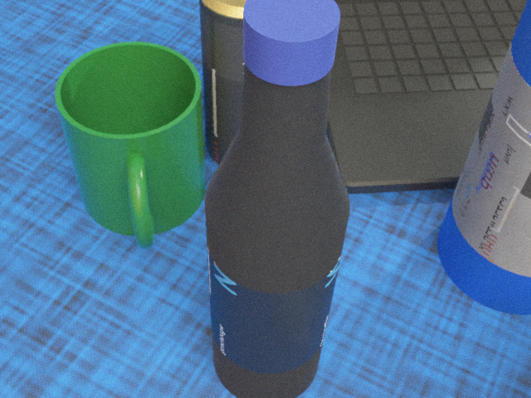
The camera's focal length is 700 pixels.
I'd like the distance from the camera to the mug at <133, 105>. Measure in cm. 46.4 centimeters
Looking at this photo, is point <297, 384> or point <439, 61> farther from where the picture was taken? Point <439, 61>
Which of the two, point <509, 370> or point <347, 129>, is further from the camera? Point <347, 129>
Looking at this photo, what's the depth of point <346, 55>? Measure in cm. 54.4 centimeters
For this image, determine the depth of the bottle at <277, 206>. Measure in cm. 25.6 centimeters
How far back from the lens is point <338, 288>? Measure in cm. 42.3 centimeters
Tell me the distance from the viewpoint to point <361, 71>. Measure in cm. 53.2 centimeters
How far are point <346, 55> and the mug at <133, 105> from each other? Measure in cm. 17.8 centimeters
